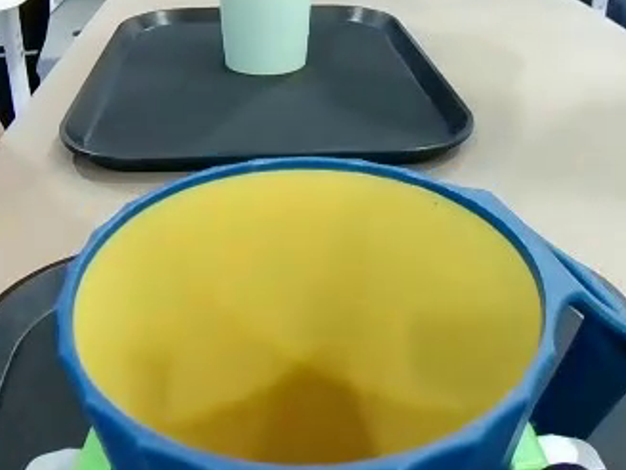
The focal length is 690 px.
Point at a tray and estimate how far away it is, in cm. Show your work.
Position in the image: (159, 106)
Endpoints: (81, 93), (448, 83)
Size in pixels = sqrt((448 - 81)**2 + (93 - 83)**2) = 367 px
Real size ~ 26.2 cm
Distance = focal length * real size / size in pixels = 690 * 26.2 / 367 = 49.3 cm
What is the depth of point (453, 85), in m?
0.523
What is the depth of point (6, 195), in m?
0.361
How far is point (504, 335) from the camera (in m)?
0.112
